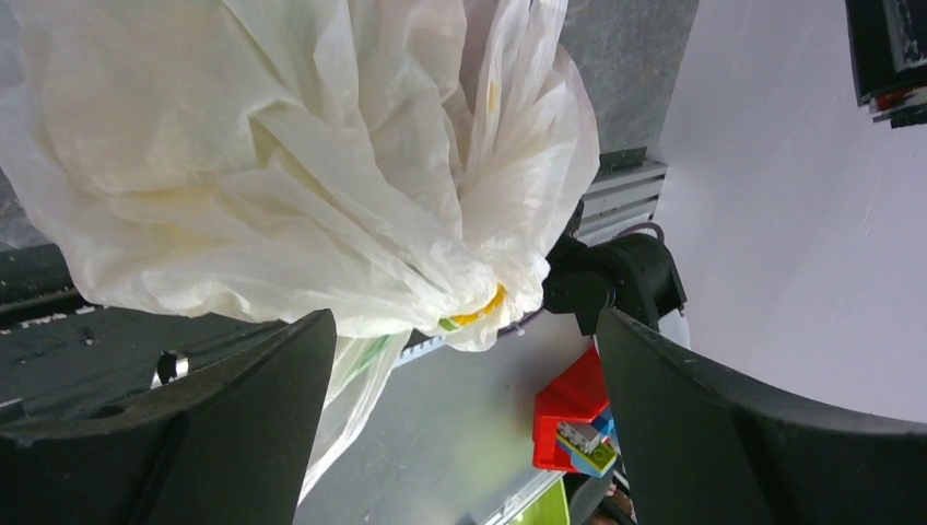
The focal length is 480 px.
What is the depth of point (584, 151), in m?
0.245
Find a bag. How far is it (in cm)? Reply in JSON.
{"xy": [268, 163], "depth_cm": 15.3}
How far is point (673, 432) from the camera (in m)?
0.094
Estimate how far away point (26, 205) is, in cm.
15.8
